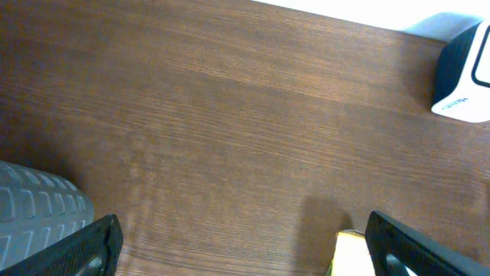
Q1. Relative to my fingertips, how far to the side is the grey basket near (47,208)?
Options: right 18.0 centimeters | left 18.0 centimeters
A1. left 18.0 centimeters

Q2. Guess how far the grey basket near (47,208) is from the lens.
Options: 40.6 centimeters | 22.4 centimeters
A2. 22.4 centimeters

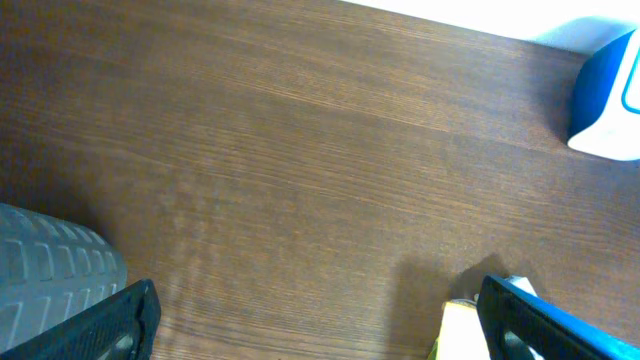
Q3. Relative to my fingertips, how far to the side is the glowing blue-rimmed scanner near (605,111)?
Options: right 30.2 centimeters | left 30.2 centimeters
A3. right 30.2 centimeters

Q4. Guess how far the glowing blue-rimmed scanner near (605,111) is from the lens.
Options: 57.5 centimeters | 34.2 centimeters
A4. 34.2 centimeters

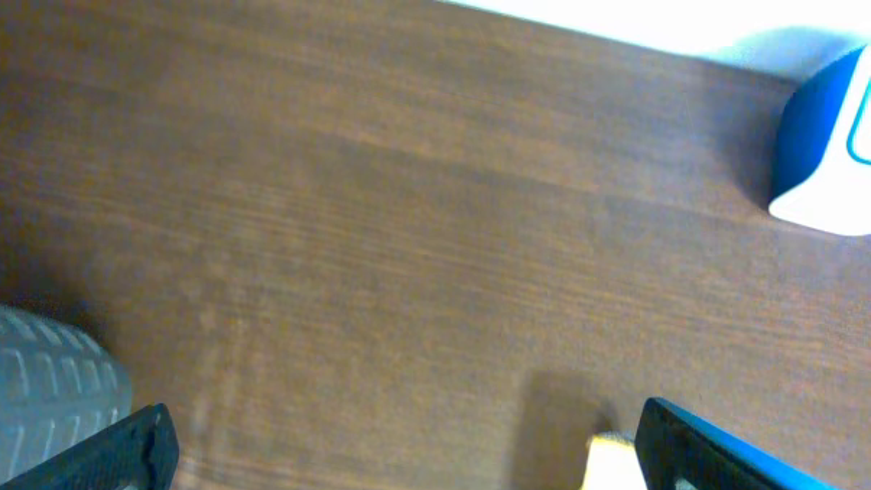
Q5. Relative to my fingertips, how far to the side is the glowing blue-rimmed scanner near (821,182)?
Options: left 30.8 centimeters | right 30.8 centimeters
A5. right 30.8 centimeters

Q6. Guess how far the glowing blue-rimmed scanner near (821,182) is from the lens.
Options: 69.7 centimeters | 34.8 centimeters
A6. 34.8 centimeters

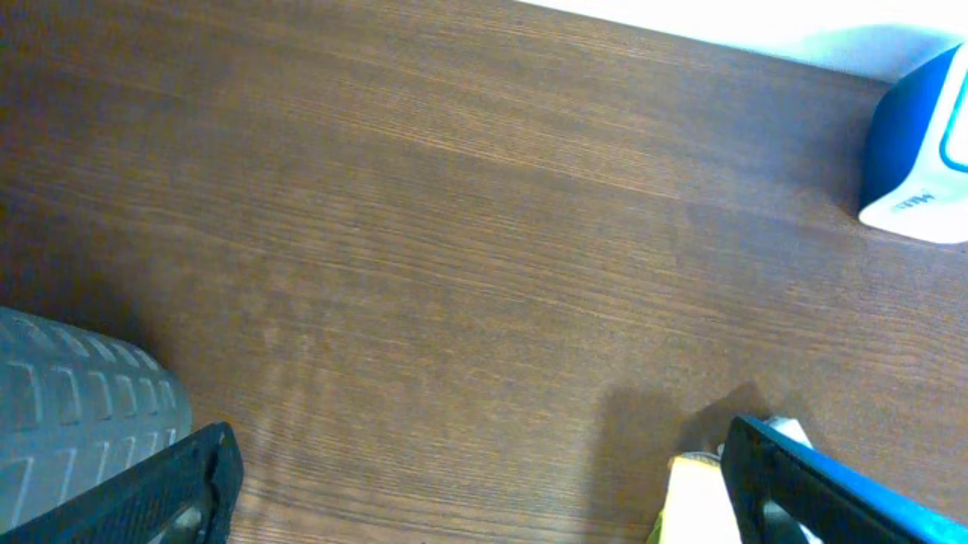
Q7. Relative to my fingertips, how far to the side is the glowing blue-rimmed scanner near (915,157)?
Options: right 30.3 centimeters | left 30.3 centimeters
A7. right 30.3 centimeters

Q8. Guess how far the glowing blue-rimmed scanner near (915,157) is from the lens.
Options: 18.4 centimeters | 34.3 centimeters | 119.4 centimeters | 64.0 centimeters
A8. 34.3 centimeters

